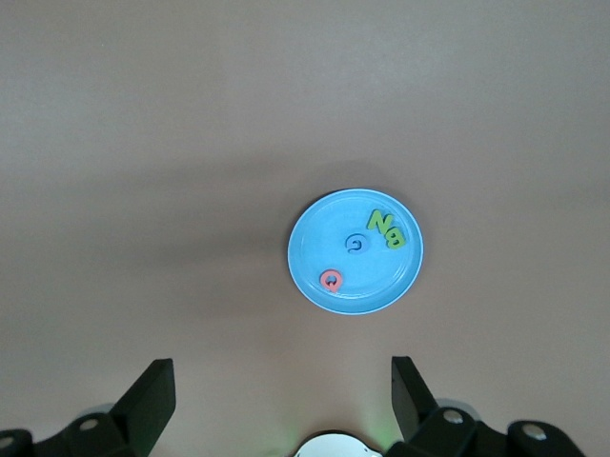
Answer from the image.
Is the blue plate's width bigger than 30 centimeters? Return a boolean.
false
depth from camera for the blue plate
55.1 centimeters
